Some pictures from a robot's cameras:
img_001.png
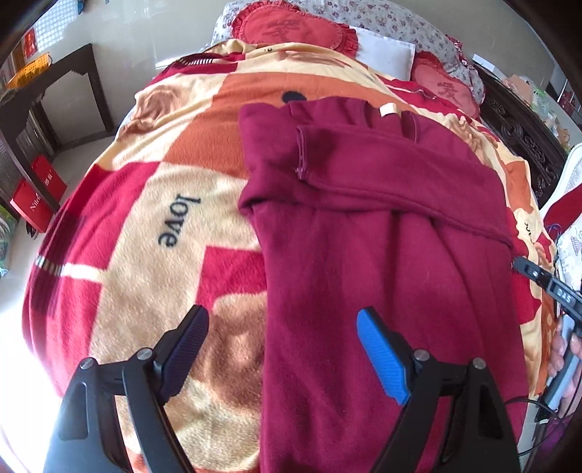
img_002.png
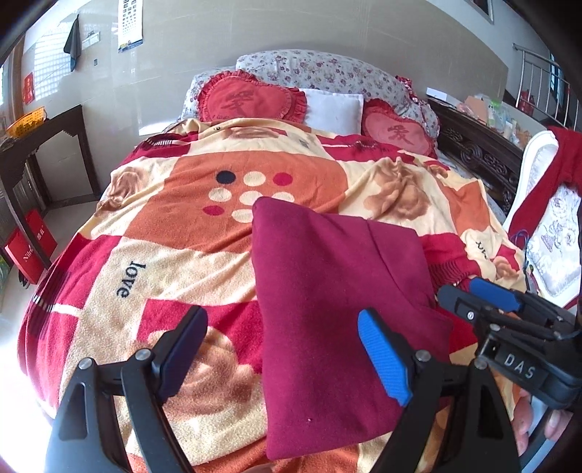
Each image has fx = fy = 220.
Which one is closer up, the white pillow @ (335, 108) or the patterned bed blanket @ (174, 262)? the patterned bed blanket
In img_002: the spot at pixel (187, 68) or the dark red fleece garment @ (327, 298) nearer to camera the dark red fleece garment @ (327, 298)
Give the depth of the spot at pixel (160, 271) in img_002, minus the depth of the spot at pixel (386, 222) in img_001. 2.2 inches
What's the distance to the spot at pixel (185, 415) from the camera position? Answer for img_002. 5.5 inches
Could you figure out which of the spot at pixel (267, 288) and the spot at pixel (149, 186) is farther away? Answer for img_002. the spot at pixel (149, 186)
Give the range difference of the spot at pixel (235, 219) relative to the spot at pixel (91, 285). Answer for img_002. 5.0 inches
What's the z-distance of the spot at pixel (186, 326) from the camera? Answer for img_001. 3.5 inches
